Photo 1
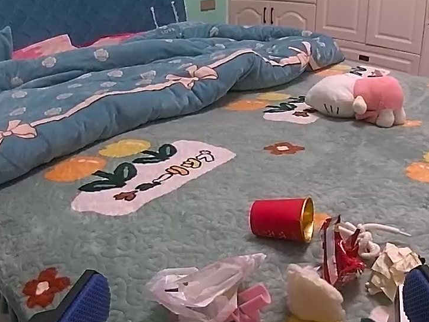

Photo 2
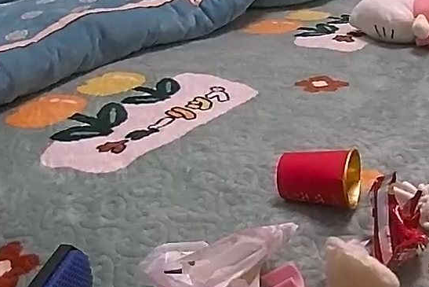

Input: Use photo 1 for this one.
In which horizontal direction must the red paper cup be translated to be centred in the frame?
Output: left
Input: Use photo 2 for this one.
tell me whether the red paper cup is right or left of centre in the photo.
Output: right
